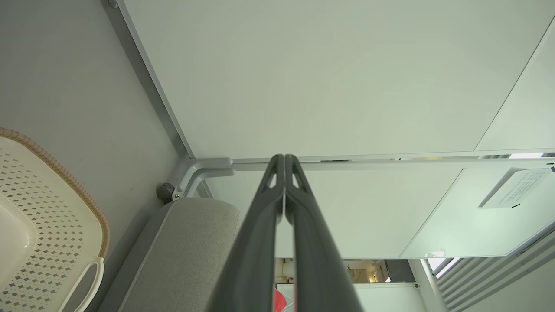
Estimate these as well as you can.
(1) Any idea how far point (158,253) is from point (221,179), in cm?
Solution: Roughly 42 cm
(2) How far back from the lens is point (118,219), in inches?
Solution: Roughly 23 in
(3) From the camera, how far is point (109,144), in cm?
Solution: Roughly 57 cm
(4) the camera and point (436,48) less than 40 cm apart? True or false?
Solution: False
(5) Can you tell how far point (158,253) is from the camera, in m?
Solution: Roughly 0.56 m
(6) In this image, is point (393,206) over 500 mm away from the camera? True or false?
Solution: True
